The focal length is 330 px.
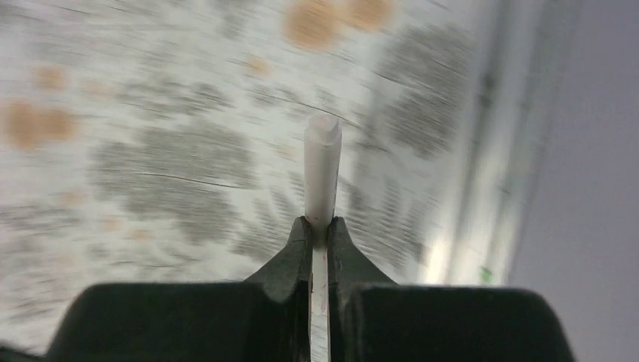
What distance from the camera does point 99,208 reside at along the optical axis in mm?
293

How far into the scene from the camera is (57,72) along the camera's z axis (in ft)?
0.909

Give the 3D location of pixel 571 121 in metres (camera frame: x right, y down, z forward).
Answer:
(0.163, -0.041, 0.211)

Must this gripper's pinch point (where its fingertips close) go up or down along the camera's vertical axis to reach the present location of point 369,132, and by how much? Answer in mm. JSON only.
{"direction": "up", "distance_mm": 57}

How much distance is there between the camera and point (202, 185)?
0.887ft

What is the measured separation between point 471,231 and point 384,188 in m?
0.070

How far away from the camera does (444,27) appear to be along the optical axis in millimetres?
219

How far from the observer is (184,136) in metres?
0.266

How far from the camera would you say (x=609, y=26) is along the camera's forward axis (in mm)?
199

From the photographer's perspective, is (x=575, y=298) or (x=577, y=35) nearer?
(x=577, y=35)

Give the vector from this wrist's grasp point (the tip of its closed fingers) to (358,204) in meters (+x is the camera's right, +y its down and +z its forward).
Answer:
(0.028, -0.004, 0.100)

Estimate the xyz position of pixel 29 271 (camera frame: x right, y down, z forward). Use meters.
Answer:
(-0.291, 0.086, 0.320)

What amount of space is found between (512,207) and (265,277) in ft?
0.690

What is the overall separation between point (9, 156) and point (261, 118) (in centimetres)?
25.1

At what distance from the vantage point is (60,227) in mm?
304

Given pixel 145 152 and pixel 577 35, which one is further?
pixel 145 152

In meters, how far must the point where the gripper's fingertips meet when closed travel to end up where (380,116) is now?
0.118

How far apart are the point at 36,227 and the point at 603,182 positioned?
473mm

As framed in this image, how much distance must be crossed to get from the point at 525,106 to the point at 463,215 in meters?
0.084

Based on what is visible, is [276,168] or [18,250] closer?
[276,168]

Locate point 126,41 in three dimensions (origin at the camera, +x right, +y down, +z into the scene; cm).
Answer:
(-15.9, -11.6, 26.1)

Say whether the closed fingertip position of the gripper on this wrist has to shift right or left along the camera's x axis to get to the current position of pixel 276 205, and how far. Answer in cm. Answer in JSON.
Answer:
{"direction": "left", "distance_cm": 3.6}

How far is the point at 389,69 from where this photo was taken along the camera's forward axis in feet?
0.752

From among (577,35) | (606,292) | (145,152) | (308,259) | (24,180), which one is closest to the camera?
(308,259)

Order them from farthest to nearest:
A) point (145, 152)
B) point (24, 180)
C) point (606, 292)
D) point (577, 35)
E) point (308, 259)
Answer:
point (24, 180) → point (145, 152) → point (606, 292) → point (577, 35) → point (308, 259)

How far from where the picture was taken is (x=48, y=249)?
0.311 meters

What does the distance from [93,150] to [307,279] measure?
0.288m
